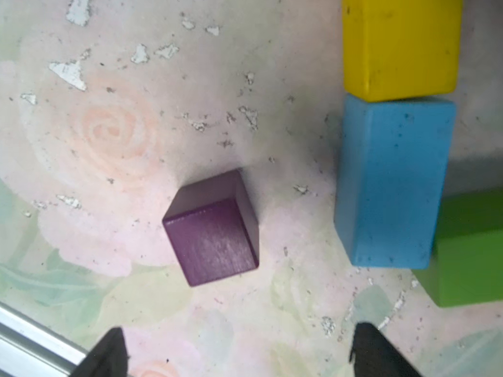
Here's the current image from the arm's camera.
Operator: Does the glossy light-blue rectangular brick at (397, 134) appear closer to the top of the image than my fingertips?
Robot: Yes.
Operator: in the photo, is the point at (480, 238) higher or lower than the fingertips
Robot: Higher.
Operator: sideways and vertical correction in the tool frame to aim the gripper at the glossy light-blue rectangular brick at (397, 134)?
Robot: 54 millimetres right, 45 millimetres up.
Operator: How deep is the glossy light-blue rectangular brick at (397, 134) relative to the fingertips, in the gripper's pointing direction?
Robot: About 35 millimetres.
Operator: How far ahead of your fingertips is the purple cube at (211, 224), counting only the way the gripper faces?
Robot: About 31 millimetres.
